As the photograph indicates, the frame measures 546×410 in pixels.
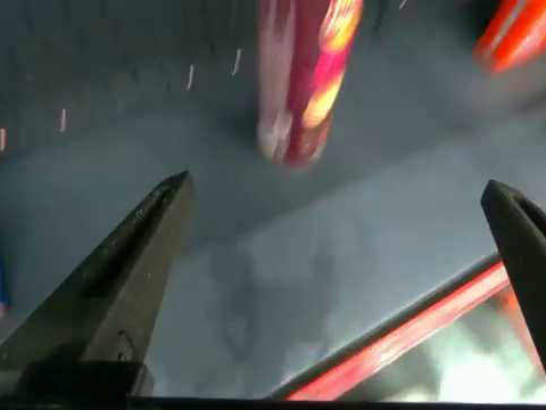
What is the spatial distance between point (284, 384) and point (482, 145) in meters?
0.31

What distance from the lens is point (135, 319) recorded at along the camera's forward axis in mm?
89

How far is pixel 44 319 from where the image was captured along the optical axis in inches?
3.01

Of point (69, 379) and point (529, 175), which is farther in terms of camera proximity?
point (529, 175)

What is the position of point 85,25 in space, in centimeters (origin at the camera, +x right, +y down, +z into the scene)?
(-14.2, -13.7, 29.8)

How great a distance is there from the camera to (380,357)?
0.934 ft

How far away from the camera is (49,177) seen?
33.7 cm

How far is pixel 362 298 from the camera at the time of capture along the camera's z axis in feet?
0.98

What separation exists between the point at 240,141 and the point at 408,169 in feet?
0.55

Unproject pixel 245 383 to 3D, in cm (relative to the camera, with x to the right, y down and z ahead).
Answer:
(-2.0, 12.9, 27.0)

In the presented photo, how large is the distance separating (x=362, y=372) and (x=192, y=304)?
0.468 ft

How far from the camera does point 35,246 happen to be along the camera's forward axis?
311 mm

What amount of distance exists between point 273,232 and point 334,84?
131mm

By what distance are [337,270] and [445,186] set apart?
141 mm

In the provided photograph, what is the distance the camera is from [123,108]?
14.57 inches

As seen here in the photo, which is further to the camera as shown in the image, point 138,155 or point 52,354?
point 138,155

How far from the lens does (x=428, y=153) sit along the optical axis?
0.37m

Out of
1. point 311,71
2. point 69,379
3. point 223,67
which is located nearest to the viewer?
point 69,379

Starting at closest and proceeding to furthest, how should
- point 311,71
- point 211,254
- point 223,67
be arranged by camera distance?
point 311,71 → point 211,254 → point 223,67

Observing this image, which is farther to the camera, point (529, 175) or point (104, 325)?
point (529, 175)

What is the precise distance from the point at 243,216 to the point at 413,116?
21.3 centimetres

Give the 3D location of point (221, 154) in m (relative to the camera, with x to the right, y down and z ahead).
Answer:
(-0.047, -0.047, 0.357)

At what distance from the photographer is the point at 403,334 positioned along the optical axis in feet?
0.94
